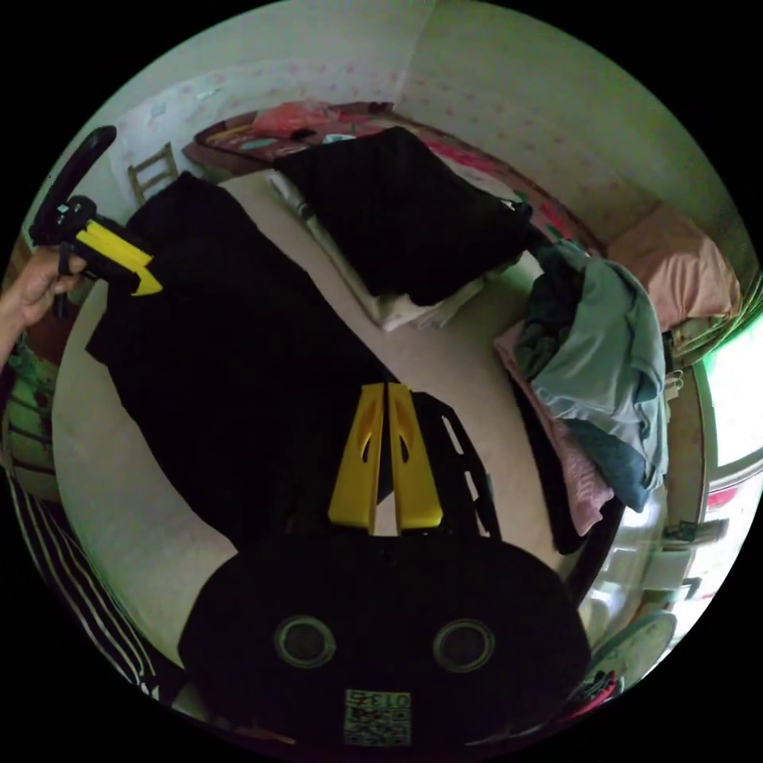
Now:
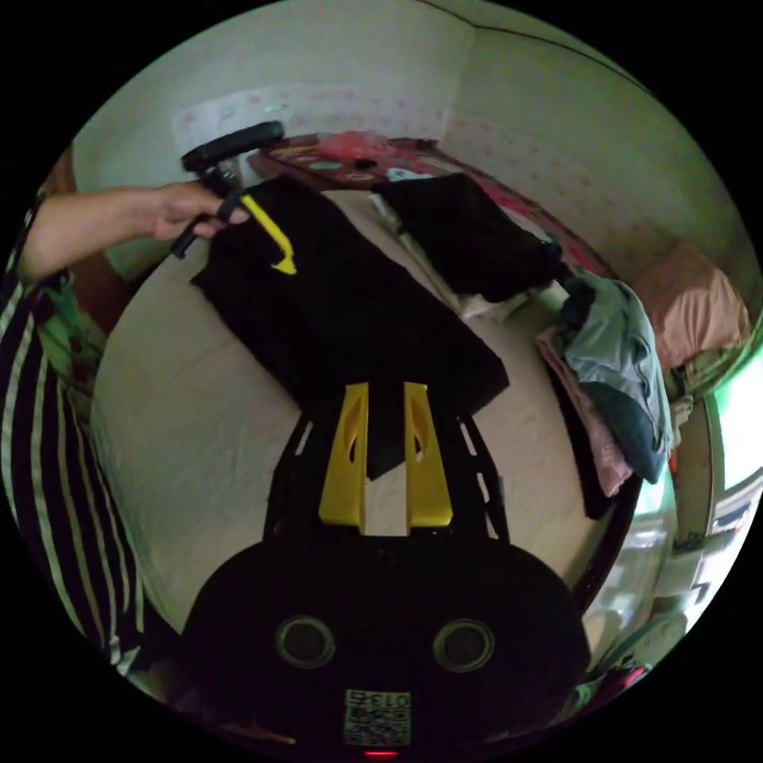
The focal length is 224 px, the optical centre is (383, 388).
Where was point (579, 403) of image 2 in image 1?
[552, 428]
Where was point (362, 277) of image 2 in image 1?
[244, 301]
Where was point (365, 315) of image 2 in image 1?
[241, 362]
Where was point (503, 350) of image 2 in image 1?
[444, 365]
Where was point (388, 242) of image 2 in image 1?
[291, 234]
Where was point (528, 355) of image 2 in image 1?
[483, 367]
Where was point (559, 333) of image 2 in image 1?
[526, 341]
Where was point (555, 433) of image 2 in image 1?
[517, 468]
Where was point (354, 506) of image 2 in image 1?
on the gripper
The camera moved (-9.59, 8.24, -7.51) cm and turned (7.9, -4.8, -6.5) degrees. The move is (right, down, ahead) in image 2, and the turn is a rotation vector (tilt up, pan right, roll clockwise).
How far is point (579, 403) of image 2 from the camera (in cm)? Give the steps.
Match in image 1: (552, 428)
Lens distortion: too large to triangulate
Depth by eye ≈ 28.5 cm
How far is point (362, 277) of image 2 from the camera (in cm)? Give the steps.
Match in image 1: (244, 301)
Lens distortion: too large to triangulate
Depth by eye ≈ 31.2 cm
